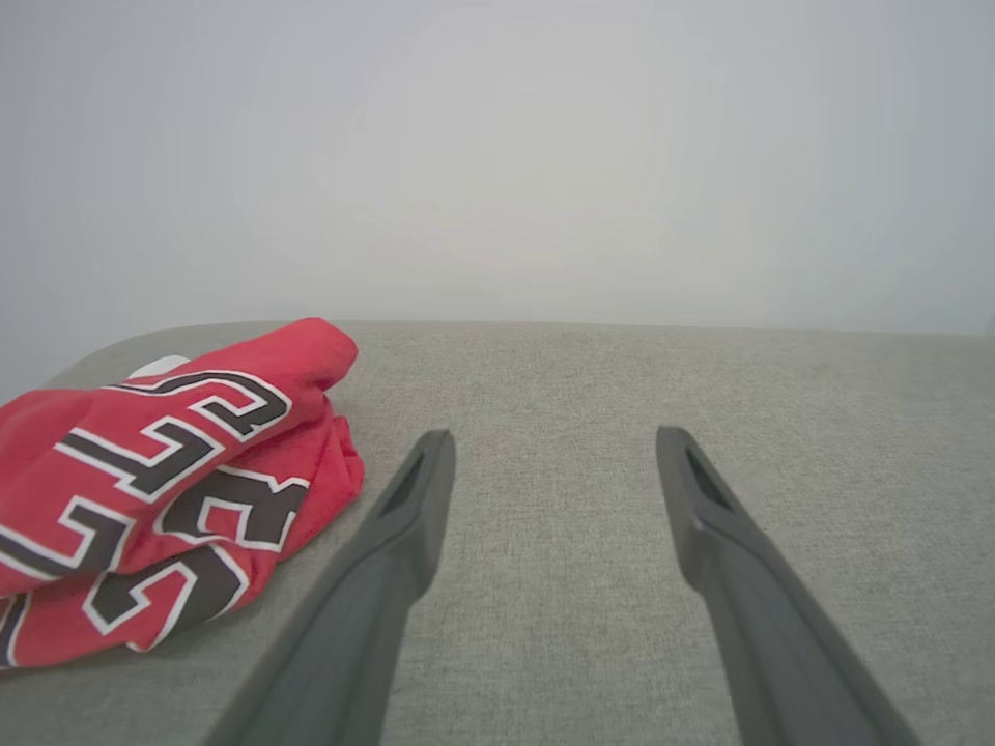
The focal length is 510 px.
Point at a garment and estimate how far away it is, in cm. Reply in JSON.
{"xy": [108, 498], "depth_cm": 14.8}
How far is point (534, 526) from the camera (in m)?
0.223
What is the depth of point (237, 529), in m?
0.189
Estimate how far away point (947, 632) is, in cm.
18.6
